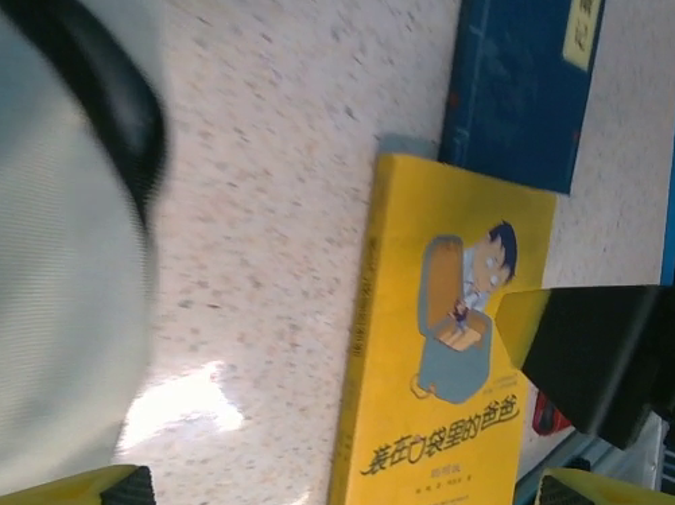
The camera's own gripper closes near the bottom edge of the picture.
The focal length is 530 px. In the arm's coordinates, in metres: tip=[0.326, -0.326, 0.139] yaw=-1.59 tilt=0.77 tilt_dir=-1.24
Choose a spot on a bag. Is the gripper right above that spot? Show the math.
Bag: at (11, 248)
Spot straight below the gripper: (106, 338)
Gap right in the image ≈ -0.034 m
Gap up in the image ≈ 0.039 m
Image right, in the arm's axes = (cos(yaw), sin(yaw)) = (cos(-1.59), sin(-1.59)) = (-0.019, -1.000)
Image up, in the arm's axes = (-sin(yaw), cos(yaw)) = (1.000, -0.019)
Move = gap right × image right + gap up × image up = -0.034 × (-0.019, -1.000) + 0.039 × (1.000, -0.019) = (0.040, 0.033) m
Target = tip + move = (0.326, -0.326) + (0.040, 0.033) = (0.366, -0.293) m
Distance to move = √(0.040² + 0.033²) = 0.052 m
Lined up (within 0.02 m)? 0.052 ≥ 0.02, so no
